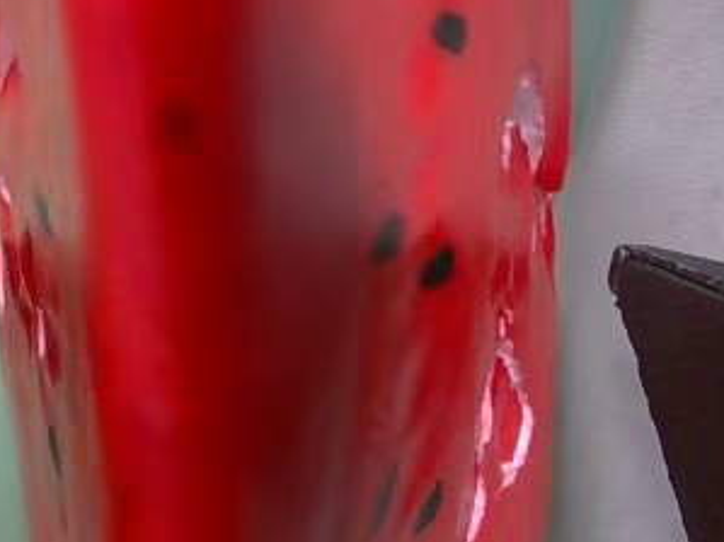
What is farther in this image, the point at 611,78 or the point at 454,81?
the point at 611,78

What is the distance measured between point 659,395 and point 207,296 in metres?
0.059

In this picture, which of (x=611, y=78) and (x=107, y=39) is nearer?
(x=107, y=39)

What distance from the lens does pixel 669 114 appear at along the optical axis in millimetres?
118

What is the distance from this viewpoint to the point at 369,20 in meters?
0.060

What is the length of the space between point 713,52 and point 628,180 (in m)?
0.018

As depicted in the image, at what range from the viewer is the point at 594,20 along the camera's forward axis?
114 mm

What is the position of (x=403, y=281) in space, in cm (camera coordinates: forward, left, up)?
(6.8, -0.3, -0.1)

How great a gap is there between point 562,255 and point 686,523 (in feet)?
0.109

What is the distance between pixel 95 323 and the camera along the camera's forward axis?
0.060m

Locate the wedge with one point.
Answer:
(253, 194)

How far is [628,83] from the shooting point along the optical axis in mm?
117

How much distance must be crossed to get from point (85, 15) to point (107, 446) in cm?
2.8

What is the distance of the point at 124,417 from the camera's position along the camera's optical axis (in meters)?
0.060

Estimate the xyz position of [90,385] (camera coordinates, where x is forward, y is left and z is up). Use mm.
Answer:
(62, 18, -8)

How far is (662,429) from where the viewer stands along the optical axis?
10.1 centimetres

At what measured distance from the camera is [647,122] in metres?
0.118
